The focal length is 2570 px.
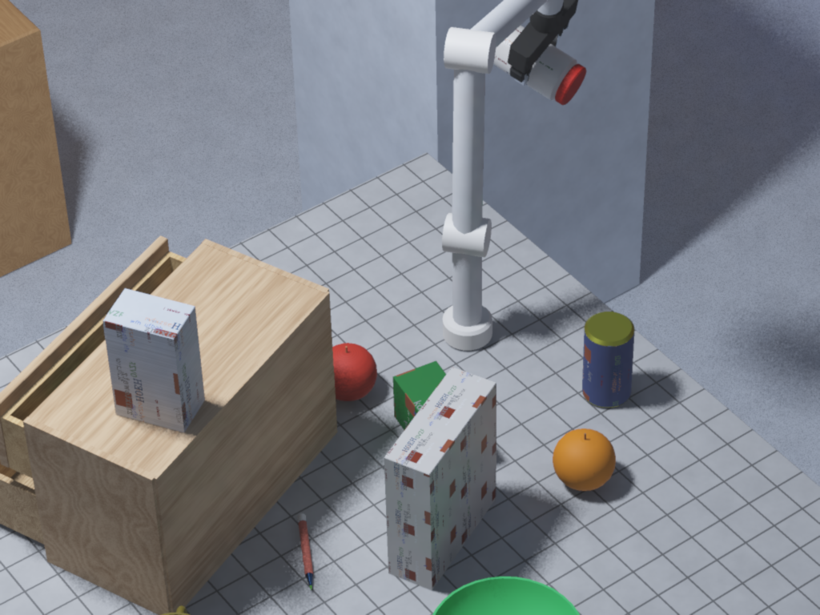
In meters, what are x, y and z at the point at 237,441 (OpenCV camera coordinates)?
(-0.212, 0.165, 3.156)

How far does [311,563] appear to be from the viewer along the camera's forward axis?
323.0 cm

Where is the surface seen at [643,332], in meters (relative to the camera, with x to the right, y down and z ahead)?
(0.431, 0.047, 4.743)

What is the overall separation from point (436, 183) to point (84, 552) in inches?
34.79

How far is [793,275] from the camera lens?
4.850 m

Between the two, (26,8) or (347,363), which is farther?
(26,8)

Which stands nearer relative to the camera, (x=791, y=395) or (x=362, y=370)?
(x=362, y=370)

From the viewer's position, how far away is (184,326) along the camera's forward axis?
2976 millimetres

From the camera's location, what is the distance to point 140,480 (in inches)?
118.79

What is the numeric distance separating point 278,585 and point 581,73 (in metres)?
0.978

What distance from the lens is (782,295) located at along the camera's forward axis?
15.776 feet

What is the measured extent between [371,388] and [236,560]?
12.86 inches

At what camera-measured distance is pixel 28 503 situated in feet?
10.559

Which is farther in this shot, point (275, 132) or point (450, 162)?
point (275, 132)

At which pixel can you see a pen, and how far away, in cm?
(305, 548), 324.3 cm

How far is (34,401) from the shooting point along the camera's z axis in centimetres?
317.1

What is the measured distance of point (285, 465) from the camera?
330.2cm

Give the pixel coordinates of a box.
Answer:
[154, 359]

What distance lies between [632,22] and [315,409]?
4.349 ft
